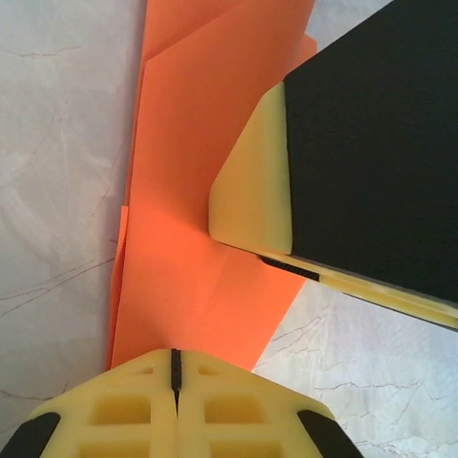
What move in the plane perpendicular to the gripper's axis makes the tool tip face the orange sheet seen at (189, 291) head-on in centimetres? Use a full sentence.

Aligning the claw with the orange sheet in the gripper frame takes 0.4 cm to the right and 0.9 cm up.

What forward distance along the tool axis separates the fingertips from the orange sheet in centimetres? Use a full sentence.

The forward distance from the fingertips along the gripper's pointing direction to the orange sheet is 2.1 cm.

